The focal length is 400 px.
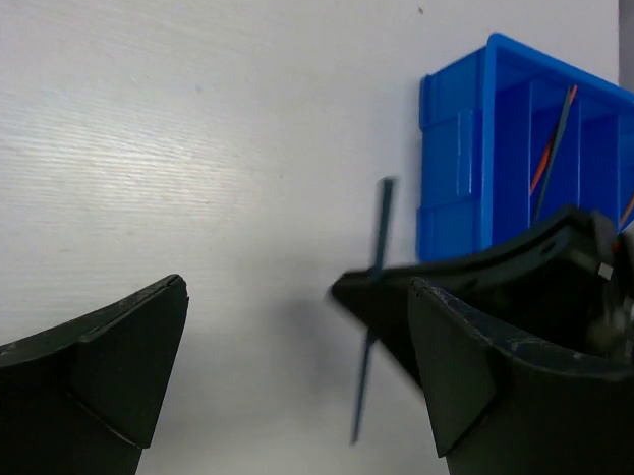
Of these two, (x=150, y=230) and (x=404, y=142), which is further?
(x=404, y=142)

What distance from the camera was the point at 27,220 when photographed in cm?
24.3

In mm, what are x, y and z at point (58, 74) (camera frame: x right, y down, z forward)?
(-167, -105, 253)

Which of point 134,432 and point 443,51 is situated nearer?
point 134,432

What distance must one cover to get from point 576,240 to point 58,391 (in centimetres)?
16.6

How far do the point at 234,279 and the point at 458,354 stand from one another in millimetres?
231

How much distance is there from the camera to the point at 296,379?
329 millimetres

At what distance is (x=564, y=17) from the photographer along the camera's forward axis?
1.728 feet

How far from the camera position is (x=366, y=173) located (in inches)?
14.49

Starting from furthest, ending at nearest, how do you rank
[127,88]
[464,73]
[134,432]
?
[464,73] > [127,88] > [134,432]

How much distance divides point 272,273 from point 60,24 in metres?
0.222

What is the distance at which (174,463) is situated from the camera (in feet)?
0.924

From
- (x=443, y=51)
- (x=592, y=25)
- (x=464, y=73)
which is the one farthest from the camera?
(x=592, y=25)

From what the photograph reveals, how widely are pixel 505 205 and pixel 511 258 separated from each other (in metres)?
0.262

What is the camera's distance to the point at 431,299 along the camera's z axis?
0.396 feet

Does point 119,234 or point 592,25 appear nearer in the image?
point 119,234

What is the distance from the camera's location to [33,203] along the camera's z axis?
0.804 feet

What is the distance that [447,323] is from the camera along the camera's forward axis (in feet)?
0.347

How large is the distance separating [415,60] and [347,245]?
202 millimetres

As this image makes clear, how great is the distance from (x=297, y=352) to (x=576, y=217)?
0.232 m

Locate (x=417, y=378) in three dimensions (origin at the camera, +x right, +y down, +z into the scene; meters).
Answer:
(0.051, 0.071, 0.201)

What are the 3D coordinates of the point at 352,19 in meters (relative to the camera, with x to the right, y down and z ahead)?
(0.032, -0.198, 0.364)

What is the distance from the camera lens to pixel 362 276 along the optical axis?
0.692 feet
